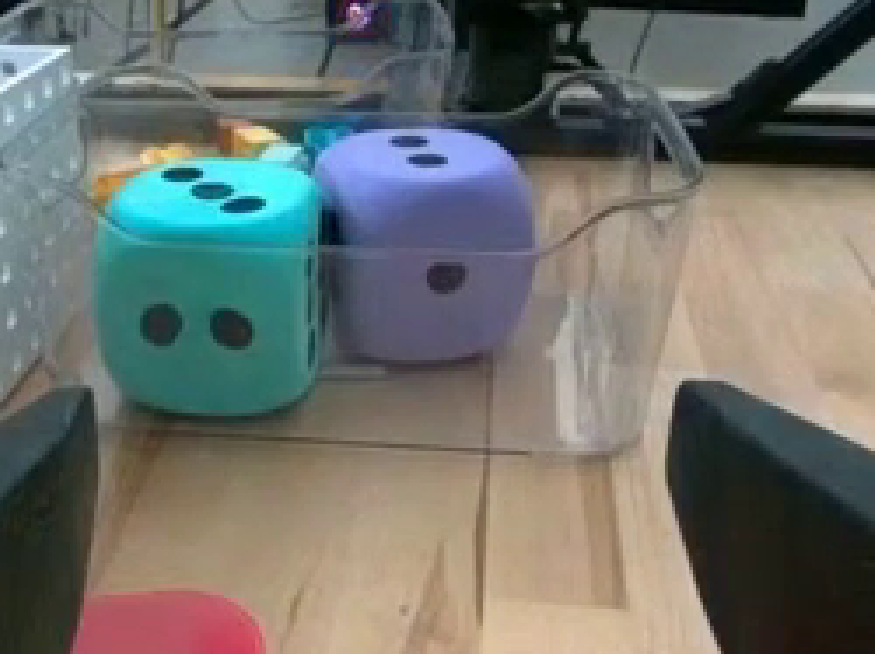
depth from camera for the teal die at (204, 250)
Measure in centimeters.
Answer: It's 41.2 cm away.
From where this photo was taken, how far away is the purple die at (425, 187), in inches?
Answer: 17.8 in.
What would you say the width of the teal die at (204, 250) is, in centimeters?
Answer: roughly 8.2 cm
